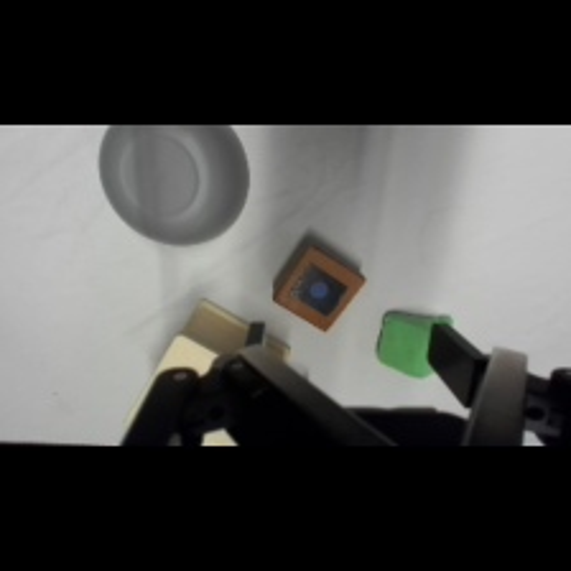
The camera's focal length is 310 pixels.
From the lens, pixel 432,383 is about 0.491 meters away.
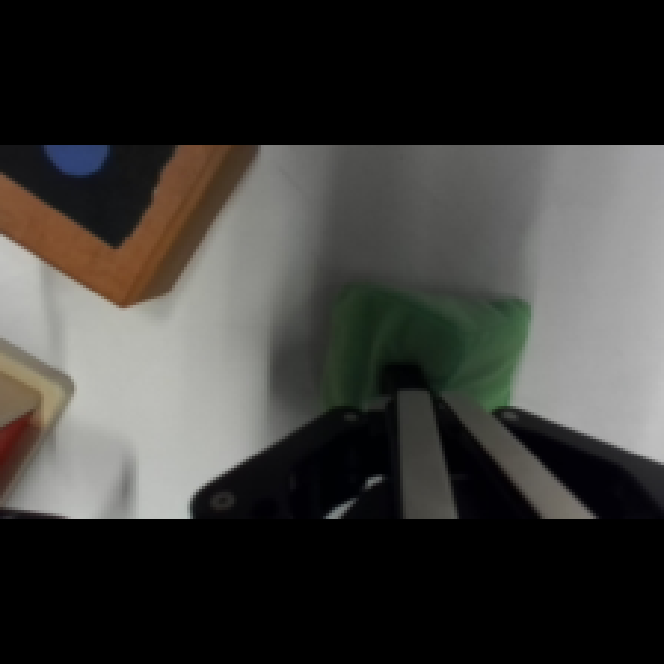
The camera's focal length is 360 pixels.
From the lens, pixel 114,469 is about 0.198 meters away.
